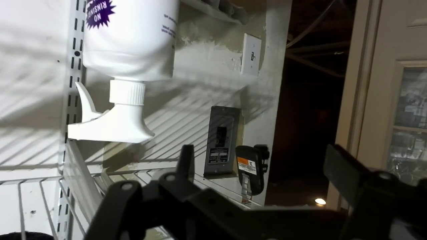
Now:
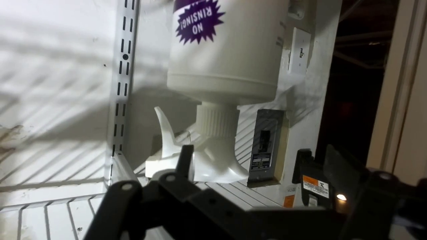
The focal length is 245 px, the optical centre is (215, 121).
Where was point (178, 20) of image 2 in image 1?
[87, 12]
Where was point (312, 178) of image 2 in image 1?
[244, 159]
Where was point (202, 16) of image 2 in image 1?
[100, 8]
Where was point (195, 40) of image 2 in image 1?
[96, 26]
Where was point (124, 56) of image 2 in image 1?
[76, 52]
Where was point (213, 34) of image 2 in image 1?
[108, 21]
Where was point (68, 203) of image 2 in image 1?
[20, 184]
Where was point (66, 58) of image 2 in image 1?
[20, 53]
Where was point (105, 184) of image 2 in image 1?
[58, 169]
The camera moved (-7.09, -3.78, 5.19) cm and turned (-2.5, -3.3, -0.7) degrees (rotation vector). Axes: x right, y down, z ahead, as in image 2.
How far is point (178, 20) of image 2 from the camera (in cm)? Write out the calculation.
In image 1: (87, 12)
Lens distortion: small
Without the rotation = (87, 12) rotated by (2.5, 3.3, 0.7) degrees = (103, 1)
Parallax in x = 103 - 178 = -75 px
Pixels from centre = 103 - 215 = -112 px
Depth = (focal length * move right - pixels from centre * move ahead) / parallax = (245 * (-7.09) - (-112) * 5.19) / (-75) = (-1737.05 - (-581.28)) / (-75) = -1155.77 / (-75) = 15.4 cm
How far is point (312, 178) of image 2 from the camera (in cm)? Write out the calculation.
In image 1: (244, 159)
Lens distortion: small
Without the rotation = (244, 159) rotated by (2.5, 3.3, 0.7) degrees = (258, 149)
Parallax in x = 258 - 312 = -54 px
Pixels from centre = 258 - 215 = 43 px
Depth = (focal length * move right - pixels from centre * move ahead) / parallax = (245 * (-7.09) - 43 * 5.19) / (-54) = (-1737.05 - 223.17) / (-54) = -1960.22 / (-54) = 36.3 cm
